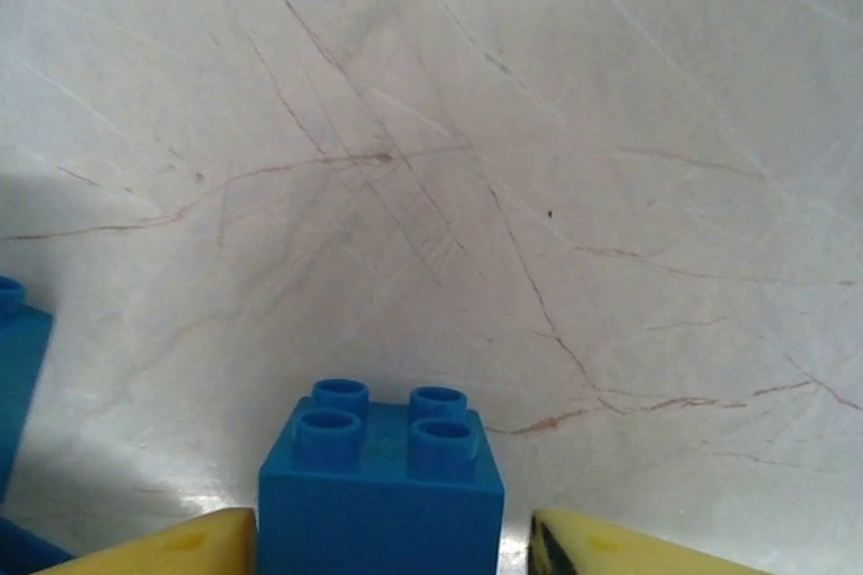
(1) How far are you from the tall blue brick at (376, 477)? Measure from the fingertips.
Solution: ~2.0 centimeters.
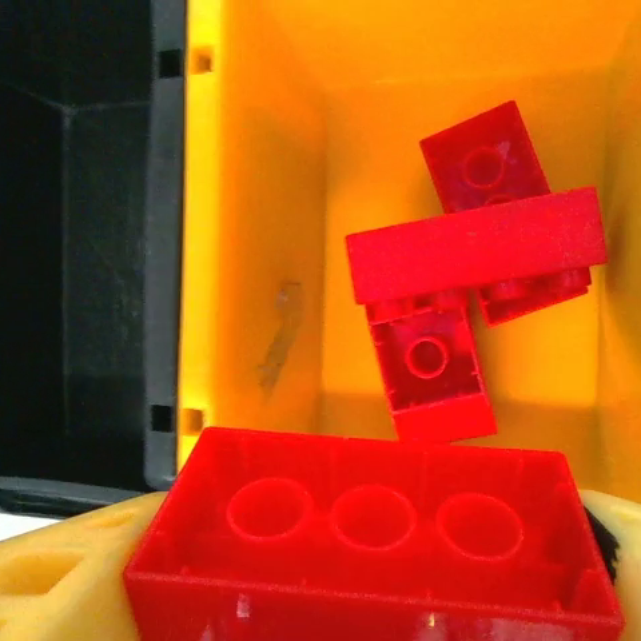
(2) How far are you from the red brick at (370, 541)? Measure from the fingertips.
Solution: ~1.8 centimeters.
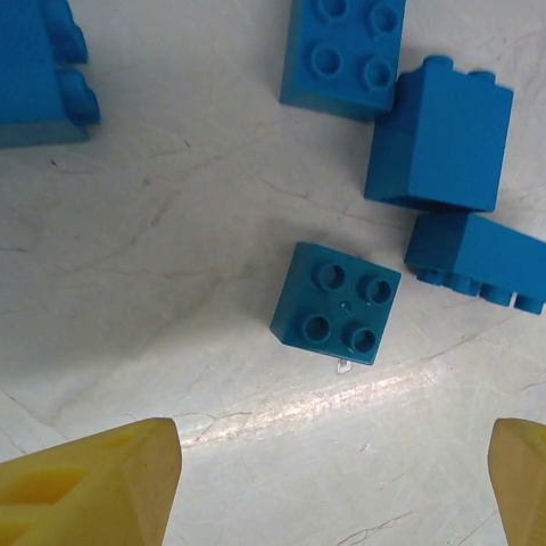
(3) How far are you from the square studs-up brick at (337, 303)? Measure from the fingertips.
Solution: ~5.2 centimeters.
